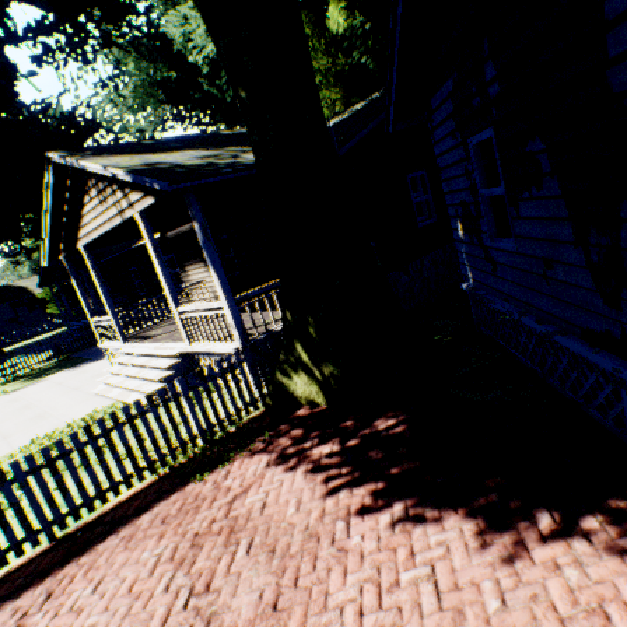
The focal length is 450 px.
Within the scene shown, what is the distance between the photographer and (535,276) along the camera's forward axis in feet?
18.3

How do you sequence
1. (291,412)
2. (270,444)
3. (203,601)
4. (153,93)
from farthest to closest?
(153,93)
(291,412)
(270,444)
(203,601)

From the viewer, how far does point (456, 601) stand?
344 cm

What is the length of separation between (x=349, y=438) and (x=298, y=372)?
1809 mm

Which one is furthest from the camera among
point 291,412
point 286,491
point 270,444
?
point 291,412

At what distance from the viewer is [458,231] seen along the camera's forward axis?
27.9ft

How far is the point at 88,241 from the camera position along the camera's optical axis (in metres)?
13.9

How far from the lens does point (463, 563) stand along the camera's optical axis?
377 centimetres

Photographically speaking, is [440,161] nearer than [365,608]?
No

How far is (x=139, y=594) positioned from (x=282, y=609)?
1.75 metres

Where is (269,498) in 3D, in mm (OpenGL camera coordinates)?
(-561, -2355, -5596)

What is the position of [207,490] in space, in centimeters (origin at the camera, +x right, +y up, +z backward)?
(-150, -251, -626)

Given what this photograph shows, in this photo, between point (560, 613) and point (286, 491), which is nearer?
point (560, 613)

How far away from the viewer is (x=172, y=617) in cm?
417

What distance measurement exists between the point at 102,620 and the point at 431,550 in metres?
3.34

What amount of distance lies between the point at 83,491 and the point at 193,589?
9.60 feet

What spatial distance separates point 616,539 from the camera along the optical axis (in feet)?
11.6

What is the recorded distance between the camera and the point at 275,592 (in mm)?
4085

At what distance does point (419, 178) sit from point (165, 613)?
2051cm

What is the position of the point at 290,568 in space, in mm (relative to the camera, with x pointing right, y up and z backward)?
(-230, -2513, -4317)

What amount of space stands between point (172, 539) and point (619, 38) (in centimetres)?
642

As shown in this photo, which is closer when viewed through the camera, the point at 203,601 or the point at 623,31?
the point at 623,31

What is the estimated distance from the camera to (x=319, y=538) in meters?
4.62
